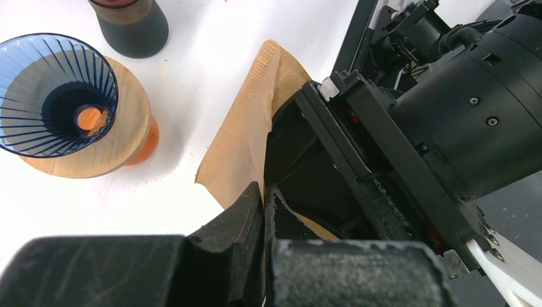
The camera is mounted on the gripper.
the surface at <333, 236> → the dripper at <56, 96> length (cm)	26.9
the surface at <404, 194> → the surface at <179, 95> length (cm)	37.2
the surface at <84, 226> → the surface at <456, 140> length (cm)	42.6
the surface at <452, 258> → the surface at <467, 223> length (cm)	1.4
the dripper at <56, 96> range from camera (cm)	24.7
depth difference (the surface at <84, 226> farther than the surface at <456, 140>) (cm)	25.8
